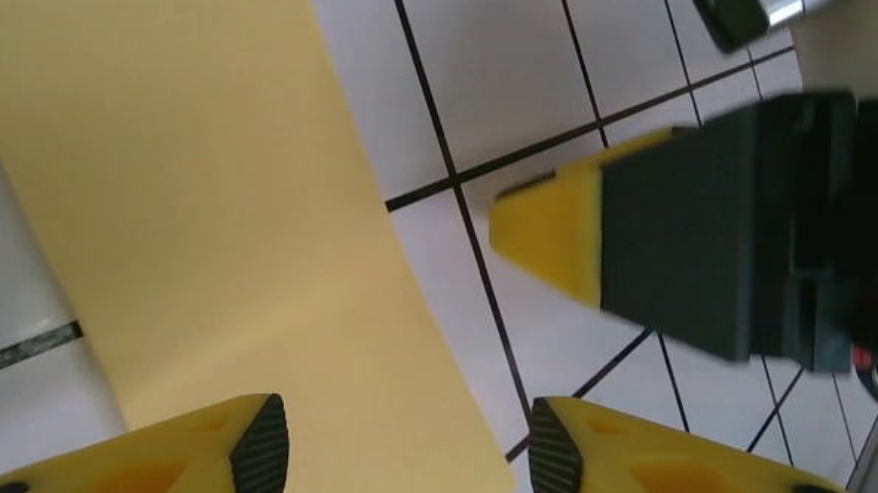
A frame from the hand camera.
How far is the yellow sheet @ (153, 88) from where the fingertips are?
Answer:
Measured from the fingertips, the yellow sheet @ (153, 88) is 107 mm away.
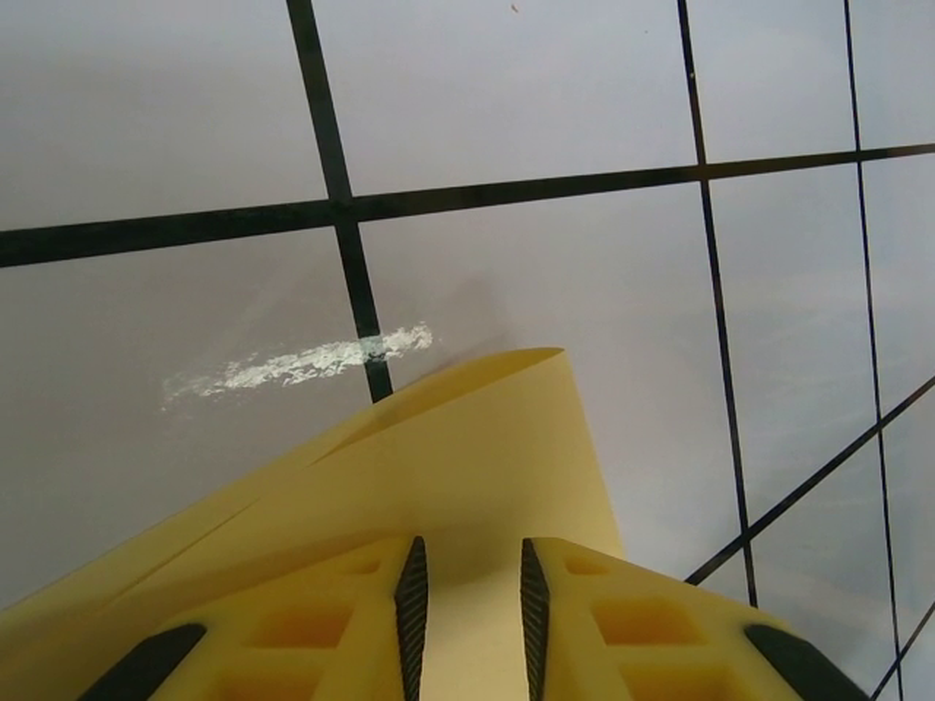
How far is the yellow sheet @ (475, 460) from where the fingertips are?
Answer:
Measured from the fingertips, the yellow sheet @ (475, 460) is 18 mm away.
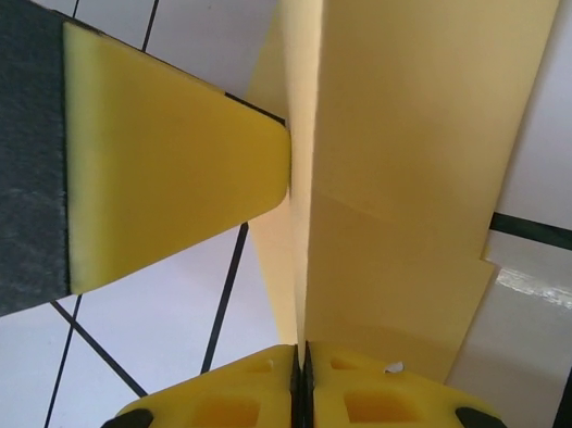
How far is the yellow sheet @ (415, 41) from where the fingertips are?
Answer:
Measured from the fingertips, the yellow sheet @ (415, 41) is 87 mm away.
